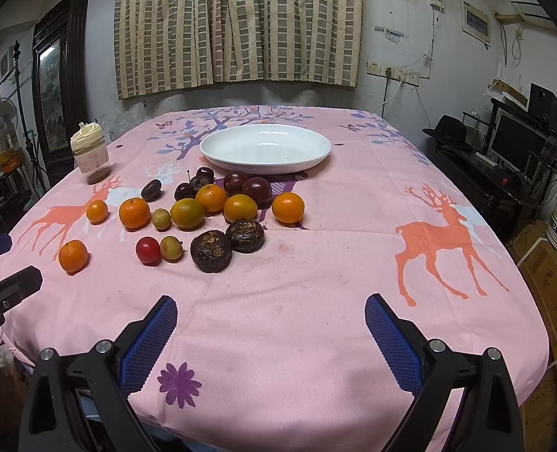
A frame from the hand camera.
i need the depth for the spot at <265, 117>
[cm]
70.2
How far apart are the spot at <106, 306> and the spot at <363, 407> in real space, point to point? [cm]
23.7
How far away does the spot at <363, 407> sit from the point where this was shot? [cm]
11.6
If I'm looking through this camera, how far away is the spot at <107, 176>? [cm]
41.3
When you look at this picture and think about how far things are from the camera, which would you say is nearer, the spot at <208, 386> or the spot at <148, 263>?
spot at <208, 386>
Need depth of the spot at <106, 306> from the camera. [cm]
17.2
